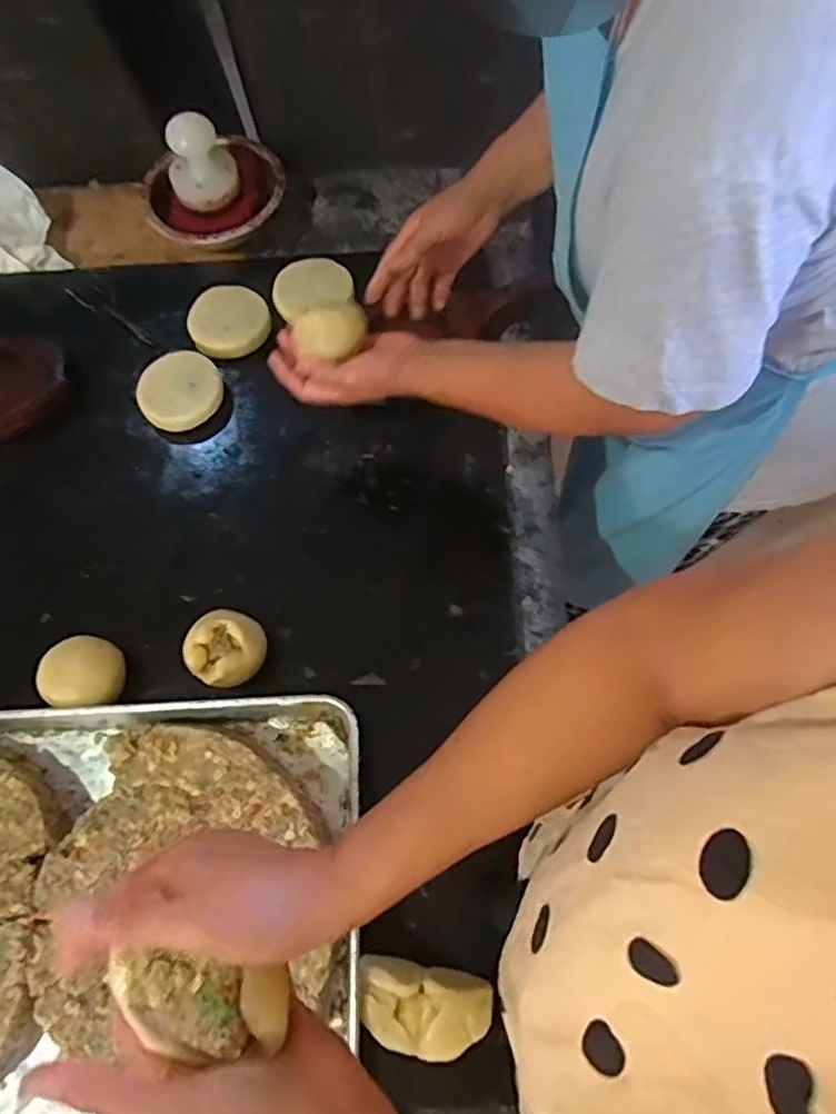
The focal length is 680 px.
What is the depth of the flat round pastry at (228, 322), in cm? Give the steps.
Edges: (185, 322), (272, 322)
Real size ≈ 10.4 cm
Size in pixels = 272 - 185 = 87 px
Distance = focal length · real size / size in pixels = 680 · 10.4 / 87 = 81.3 cm
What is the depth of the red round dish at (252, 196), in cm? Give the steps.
Edges: (144, 193), (285, 193)
Real size ≈ 18.8 cm
Size in pixels = 285 - 144 = 141 px
Distance = focal length · real size / size in pixels = 680 · 18.8 / 141 = 90.7 cm
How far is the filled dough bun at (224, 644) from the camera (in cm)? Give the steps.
Edges: (182, 649), (267, 649)
Real size ≈ 8.4 cm
Size in pixels = 267 - 182 = 85 px
Distance = focal length · real size / size in pixels = 680 · 8.4 / 85 = 67.2 cm
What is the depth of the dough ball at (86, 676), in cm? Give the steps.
Edges: (35, 672), (126, 671)
Real size ≈ 9.0 cm
Size in pixels = √((126 - 35)² + (672 - 671)²) = 91 px
Distance = focal length · real size / size in pixels = 680 · 9.0 / 91 = 67.3 cm
